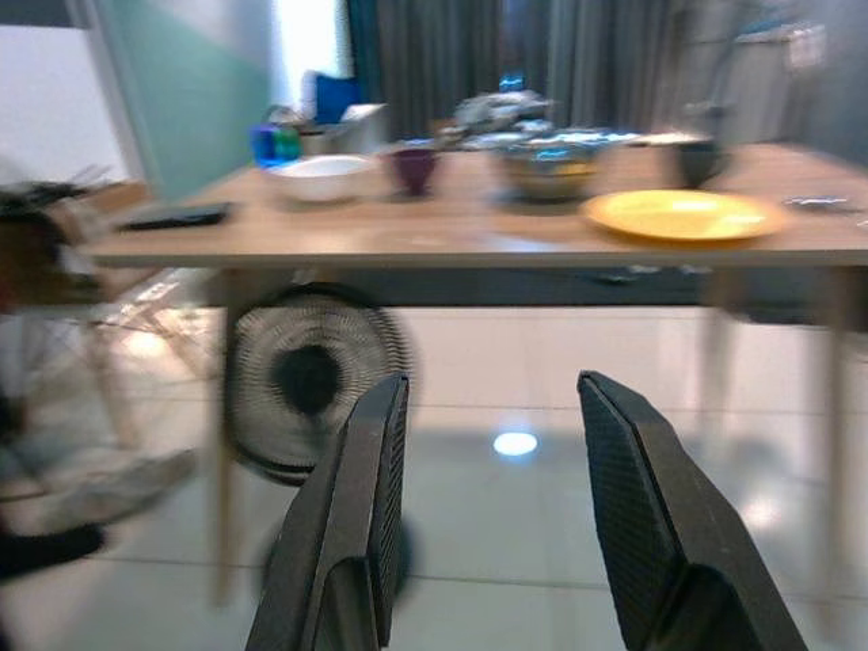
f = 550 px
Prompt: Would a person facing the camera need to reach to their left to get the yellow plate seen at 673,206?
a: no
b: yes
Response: b

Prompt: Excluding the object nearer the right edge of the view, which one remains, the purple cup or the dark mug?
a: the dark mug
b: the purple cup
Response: b

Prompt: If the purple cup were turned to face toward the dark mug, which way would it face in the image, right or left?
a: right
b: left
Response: a

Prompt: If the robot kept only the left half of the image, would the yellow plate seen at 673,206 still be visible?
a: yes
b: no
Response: b

